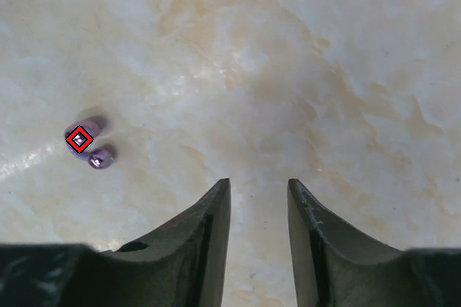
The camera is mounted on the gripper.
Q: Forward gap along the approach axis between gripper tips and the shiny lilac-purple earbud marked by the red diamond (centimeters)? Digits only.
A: 2.9
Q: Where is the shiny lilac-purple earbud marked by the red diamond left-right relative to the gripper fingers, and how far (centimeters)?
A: 9.8 to the left
